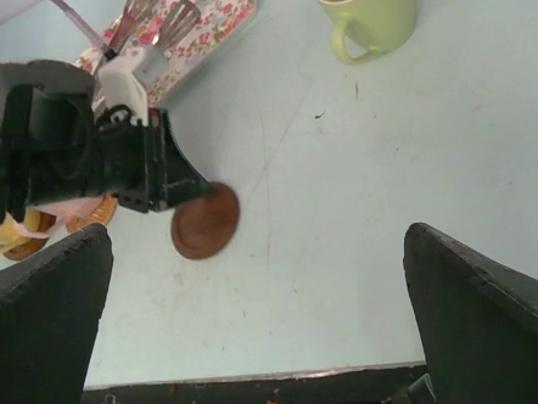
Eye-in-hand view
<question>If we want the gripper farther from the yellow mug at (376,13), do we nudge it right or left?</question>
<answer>Left</answer>
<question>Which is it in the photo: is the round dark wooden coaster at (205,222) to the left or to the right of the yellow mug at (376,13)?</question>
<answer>Left</answer>
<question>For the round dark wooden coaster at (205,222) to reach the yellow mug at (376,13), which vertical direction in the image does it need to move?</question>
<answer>Up</answer>
